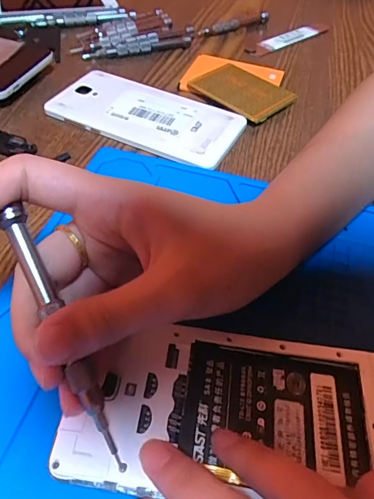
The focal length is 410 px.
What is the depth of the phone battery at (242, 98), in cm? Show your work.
Opposite edges: (188, 83), (294, 100)
True size ≈ 8.9 cm
Size in pixels = √((294 − 188)² + (100 − 83)²) = 107 px
Distance = focal length × true size / size in pixels = 410 × 8.9 / 107 = 34.1 cm
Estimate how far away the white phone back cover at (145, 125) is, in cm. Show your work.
Opposite edges: (60, 92), (232, 145)
True size ≈ 13.8 cm
Size in pixels = √((232 − 60)² + (145 − 92)²) = 180 px
Distance = focal length × true size / size in pixels = 410 × 13.8 / 180 = 31.4 cm
